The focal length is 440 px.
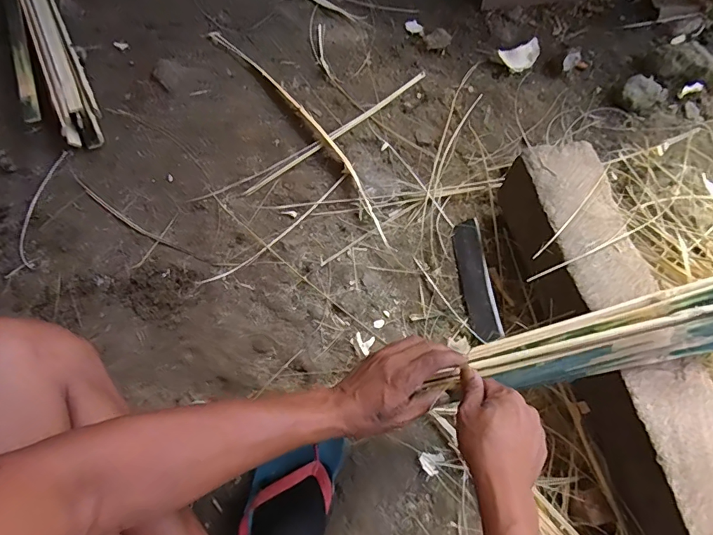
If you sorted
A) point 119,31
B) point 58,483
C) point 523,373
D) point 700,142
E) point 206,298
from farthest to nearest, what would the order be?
point 119,31 → point 700,142 → point 206,298 → point 523,373 → point 58,483

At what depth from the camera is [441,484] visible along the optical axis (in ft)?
1.998

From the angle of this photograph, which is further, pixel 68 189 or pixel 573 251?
pixel 68 189

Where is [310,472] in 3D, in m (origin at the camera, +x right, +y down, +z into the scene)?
(-0.059, 0.264, 0.574)

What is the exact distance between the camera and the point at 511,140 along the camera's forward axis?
0.799 metres

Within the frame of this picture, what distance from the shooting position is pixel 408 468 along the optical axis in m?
0.607

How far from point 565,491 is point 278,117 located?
720mm

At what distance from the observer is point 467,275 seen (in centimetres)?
70.2

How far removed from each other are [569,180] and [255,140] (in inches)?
19.78

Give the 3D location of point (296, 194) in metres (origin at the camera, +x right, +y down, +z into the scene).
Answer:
(-0.099, -0.121, 0.735)

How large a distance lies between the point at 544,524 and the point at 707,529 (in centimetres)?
17.1

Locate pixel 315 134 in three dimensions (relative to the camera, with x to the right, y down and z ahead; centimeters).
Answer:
(-7.2, -23.2, 77.6)

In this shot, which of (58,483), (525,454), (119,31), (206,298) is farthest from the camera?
(119,31)

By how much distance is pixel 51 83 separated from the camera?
29.65 inches

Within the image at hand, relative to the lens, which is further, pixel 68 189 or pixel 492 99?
pixel 492 99

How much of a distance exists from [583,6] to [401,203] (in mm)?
590

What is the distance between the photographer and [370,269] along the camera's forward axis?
0.710 m

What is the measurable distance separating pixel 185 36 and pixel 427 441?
836 mm

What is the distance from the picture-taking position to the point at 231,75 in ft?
2.694

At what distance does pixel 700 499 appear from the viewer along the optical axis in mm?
465

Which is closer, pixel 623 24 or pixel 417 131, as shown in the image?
pixel 417 131

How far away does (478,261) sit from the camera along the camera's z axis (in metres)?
0.702

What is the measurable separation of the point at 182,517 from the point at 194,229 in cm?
42.0
